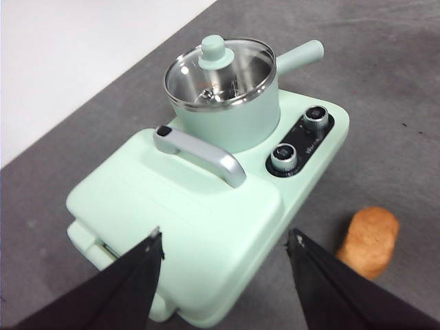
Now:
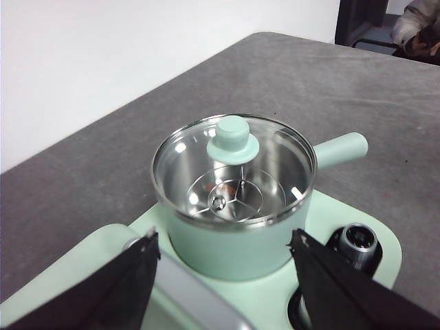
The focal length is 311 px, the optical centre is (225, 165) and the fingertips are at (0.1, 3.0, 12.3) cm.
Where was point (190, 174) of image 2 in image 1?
[196, 91]
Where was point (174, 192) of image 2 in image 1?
[184, 100]
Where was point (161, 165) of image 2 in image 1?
[172, 80]
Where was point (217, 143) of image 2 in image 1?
[204, 57]
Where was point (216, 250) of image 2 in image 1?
[215, 129]
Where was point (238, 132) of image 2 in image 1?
[216, 45]
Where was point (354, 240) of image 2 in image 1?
[311, 115]
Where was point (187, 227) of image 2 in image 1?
[194, 116]
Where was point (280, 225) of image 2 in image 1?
[252, 103]
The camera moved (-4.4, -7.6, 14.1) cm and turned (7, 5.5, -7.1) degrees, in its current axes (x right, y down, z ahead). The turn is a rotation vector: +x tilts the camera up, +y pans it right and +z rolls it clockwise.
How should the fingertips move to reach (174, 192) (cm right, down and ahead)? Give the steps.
In image 1: (184, 100)
Lens distortion: small
With the camera's turn undone = (184, 100) rotated by (-7, -5.5, 7.1) degrees = (160, 132)
Shift in y = 132 - 192 = -60 px
Pixels from centre = 132 - 165 = -33 px
Depth = (focal length * move down - pixels from centre * move ahead) / shift = (311 * (-7.6) - (-33) * 14.1) / (-60) = (-2363.6 - (-465.3)) / (-60) = -1898.3 / (-60) = 31.6 cm
Right of the camera = (x - centre x) * depth / focal length = (174 - 225) * 31.6 / 311 = -5.2 cm
Down from the camera = (y - centre y) * depth / focal length = (192 - 165) * 31.6 / 311 = 2.7 cm
Offset = (right, down, depth) - fingertips = (-5.2, 2.7, 31.6) - (0.1, 3.0, 12.3) = (-5.3, -0.3, 19.3) cm
Between the fingers? no
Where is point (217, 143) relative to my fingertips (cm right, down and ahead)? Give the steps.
In image 1: (204, 57)
Lens distortion: small
With the camera's turn undone = (204, 57) rotated by (-7, -5.5, 7.1) degrees = (186, 94)
Shift in y = 94 - 143 = -49 px
Pixels from centre = 94 - 165 = -71 px
Depth = (focal length * move down - pixels from centre * move ahead) / shift = (311 * (-7.6) - (-71) * 14.1) / (-49) = (-2363.6 - (-1001.1)) / (-49) = -1362.5 / (-49) = 27.8 cm
Right of the camera = (x - centre x) * depth / focal length = (217 - 225) * 27.8 / 311 = -0.7 cm
Down from the camera = (y - centre y) * depth / focal length = (143 - 165) * 27.8 / 311 = -2.0 cm
Offset = (right, down, depth) - fingertips = (-0.7, -2.0, 27.8) - (0.1, 3.0, 12.3) = (-0.8, -5.0, 15.5) cm
Between the fingers? no
